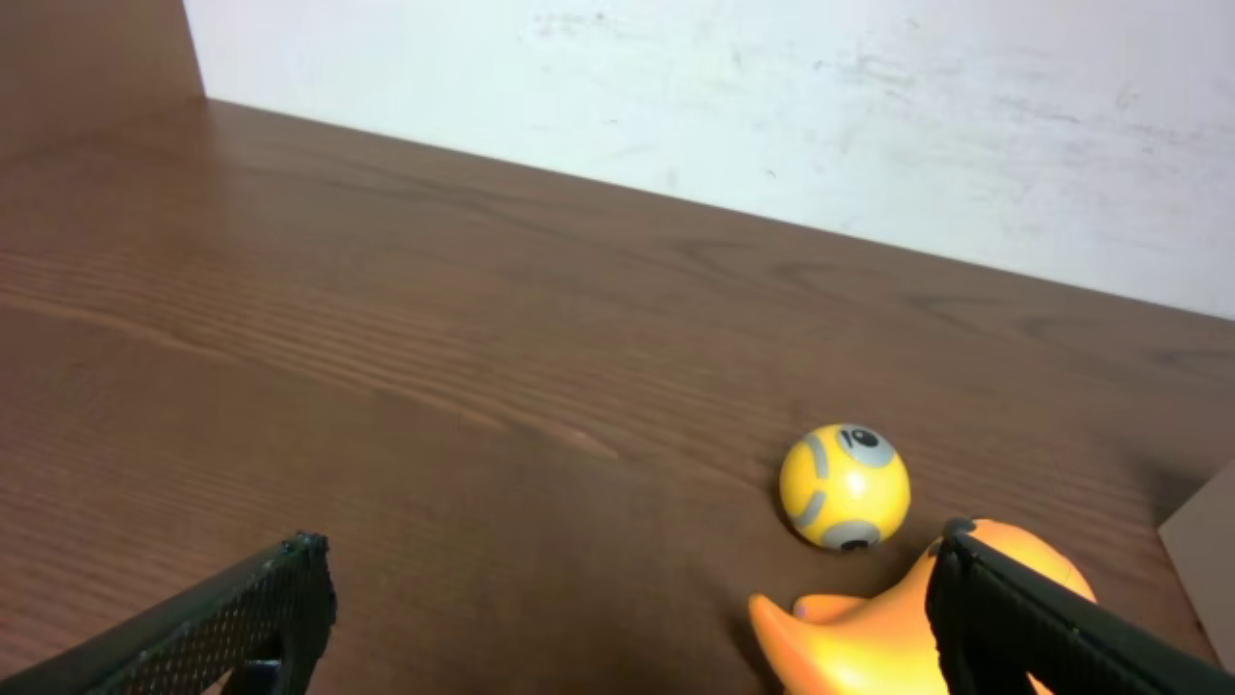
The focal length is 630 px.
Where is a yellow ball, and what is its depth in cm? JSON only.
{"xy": [842, 472], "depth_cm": 27.3}
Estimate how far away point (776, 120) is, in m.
0.563
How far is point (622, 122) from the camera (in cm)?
59.3
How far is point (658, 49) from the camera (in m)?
0.550
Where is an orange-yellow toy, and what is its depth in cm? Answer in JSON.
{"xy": [855, 645], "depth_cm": 20.2}
